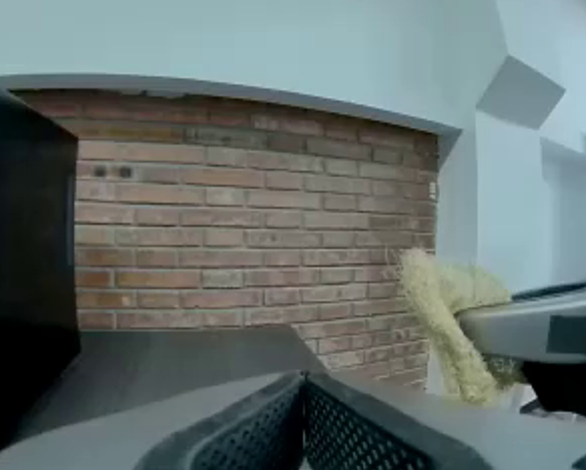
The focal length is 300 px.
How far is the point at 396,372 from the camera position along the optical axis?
106.9 centimetres

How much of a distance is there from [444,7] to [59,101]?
139.2 centimetres

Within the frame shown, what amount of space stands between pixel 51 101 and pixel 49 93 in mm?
27

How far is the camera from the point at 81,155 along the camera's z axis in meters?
0.73

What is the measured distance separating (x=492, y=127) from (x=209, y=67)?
963 mm

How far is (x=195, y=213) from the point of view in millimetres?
836

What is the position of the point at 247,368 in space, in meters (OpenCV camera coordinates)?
(-0.099, 0.293, 0.632)

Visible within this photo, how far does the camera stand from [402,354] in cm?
107.2

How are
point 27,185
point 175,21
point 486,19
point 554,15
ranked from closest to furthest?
1. point 27,185
2. point 175,21
3. point 486,19
4. point 554,15

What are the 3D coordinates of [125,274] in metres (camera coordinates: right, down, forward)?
(-0.466, 0.111, 0.783)

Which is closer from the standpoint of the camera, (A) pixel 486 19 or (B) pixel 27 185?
(B) pixel 27 185

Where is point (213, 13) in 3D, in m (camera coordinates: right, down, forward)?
(-0.216, -0.592, 0.685)

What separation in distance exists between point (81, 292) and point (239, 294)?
0.45 metres

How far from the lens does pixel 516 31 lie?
758 mm

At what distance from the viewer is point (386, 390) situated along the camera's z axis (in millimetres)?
91

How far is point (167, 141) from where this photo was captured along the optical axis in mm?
802

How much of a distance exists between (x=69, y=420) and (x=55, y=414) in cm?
3.4

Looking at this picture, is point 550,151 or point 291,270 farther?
point 550,151

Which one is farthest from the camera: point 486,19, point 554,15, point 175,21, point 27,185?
point 554,15

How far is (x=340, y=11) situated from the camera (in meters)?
0.80

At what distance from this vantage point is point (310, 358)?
0.69m

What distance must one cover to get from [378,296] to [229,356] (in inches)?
22.30

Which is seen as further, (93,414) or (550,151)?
(550,151)
